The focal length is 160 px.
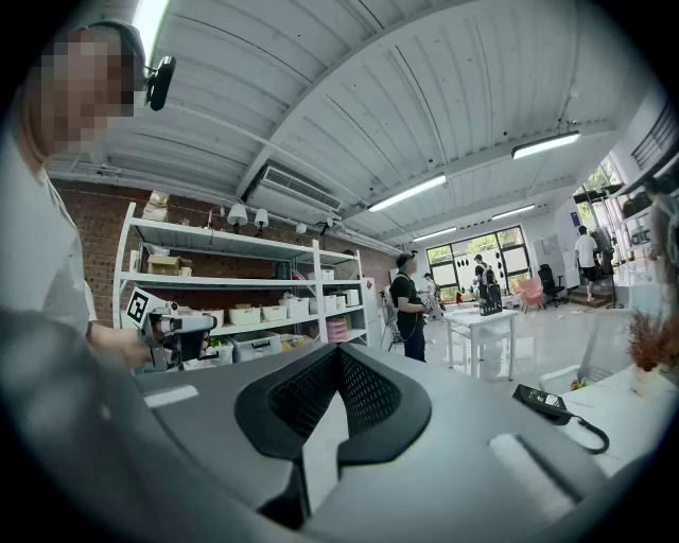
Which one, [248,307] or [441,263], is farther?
[441,263]

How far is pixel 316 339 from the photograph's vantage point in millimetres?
1937

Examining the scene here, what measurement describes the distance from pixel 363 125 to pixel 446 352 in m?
3.523

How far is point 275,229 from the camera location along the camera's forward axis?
2426 mm

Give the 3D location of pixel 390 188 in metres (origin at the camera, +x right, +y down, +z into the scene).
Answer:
(0.882, -1.336, 2.516)

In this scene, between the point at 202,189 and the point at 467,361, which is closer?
the point at 202,189

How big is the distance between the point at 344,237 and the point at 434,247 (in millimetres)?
3940

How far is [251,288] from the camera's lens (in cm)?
191.6

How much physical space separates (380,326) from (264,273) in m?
2.341

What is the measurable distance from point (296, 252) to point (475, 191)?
366.3 centimetres

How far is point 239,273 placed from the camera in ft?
6.123

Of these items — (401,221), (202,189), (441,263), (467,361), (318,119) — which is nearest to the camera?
(318,119)

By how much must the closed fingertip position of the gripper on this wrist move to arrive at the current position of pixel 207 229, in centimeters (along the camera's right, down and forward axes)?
(-118.5, -38.4, 108.3)

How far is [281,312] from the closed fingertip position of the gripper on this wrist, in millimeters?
1693

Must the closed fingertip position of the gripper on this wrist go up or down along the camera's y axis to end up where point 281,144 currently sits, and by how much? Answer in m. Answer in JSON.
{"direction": "up", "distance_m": 1.434}

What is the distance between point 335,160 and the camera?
1861 millimetres

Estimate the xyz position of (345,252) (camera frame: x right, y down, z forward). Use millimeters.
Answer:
(99, -222, 2659)

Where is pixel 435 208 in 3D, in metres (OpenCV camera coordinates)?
(2.217, -1.336, 3.259)

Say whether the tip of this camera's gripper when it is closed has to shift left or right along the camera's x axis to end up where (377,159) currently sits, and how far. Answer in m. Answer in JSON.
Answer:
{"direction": "right", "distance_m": 0.513}

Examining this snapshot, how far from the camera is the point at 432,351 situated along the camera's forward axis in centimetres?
247.0

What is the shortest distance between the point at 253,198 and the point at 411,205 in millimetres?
2971

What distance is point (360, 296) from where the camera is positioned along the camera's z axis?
2.796m

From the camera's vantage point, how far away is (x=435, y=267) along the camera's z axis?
211.50 inches

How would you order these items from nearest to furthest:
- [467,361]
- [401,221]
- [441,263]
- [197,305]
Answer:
[197,305] < [467,361] < [401,221] < [441,263]

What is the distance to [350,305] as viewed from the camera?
2.487m

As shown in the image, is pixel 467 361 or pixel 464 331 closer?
pixel 464 331

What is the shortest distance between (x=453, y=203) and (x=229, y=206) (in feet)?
14.023
